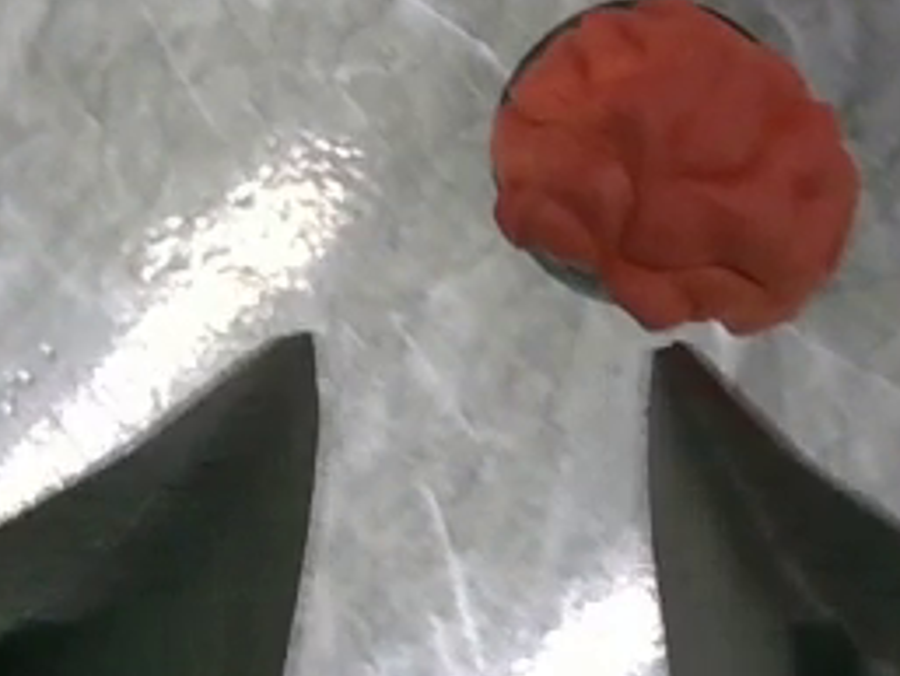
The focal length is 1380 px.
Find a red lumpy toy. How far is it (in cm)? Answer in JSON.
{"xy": [674, 166], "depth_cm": 15.5}
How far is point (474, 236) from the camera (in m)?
0.215
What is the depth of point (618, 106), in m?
0.156
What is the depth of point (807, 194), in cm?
15.8
